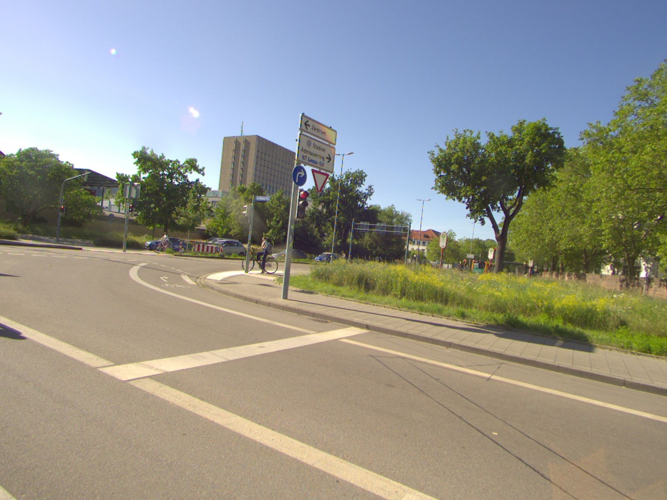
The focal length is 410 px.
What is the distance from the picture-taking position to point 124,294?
10.3m

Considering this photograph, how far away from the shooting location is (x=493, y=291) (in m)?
14.4

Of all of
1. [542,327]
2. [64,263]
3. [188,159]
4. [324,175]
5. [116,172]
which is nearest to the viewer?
[542,327]

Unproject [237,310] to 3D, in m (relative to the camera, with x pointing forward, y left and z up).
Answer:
(10.06, 2.36, -1.44)

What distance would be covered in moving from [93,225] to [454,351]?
5944cm

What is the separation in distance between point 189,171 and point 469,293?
48968 millimetres

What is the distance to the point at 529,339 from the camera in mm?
9939

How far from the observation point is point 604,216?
34.1 m

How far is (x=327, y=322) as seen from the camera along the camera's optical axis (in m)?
9.94

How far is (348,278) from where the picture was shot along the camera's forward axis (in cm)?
1534

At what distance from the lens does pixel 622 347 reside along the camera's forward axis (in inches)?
377

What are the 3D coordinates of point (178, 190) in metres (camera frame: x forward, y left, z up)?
(50.70, 19.03, 7.08)

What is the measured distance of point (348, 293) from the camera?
14.0m

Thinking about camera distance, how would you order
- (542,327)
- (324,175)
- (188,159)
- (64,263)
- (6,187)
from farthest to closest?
(188,159) > (6,187) > (64,263) > (324,175) > (542,327)

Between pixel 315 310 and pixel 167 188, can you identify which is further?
pixel 167 188

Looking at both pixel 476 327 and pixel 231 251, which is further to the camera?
pixel 231 251

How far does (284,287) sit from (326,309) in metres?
4.16

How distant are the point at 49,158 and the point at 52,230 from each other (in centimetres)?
700

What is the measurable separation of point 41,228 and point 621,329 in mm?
50402

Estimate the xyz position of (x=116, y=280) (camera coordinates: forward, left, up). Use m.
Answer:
(12.72, 6.72, -0.91)

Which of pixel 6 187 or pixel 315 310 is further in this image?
pixel 6 187

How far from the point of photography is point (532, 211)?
48369 millimetres

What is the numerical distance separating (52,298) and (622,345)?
12.7 meters
